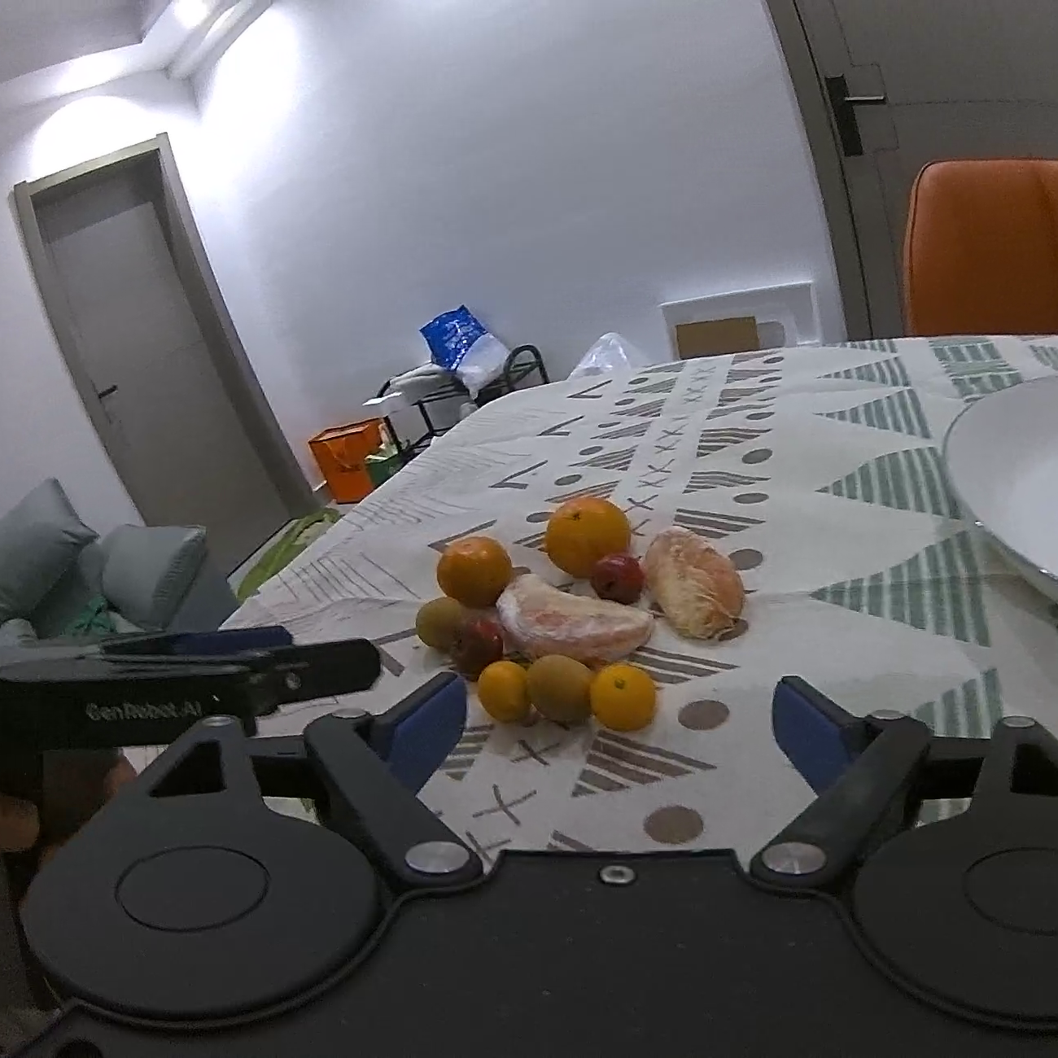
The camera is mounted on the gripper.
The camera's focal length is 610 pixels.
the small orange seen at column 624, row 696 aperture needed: 2.4 centimeters
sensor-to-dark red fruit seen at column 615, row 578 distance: 27.4 centimeters
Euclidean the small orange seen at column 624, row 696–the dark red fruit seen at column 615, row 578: 7.4 centimeters
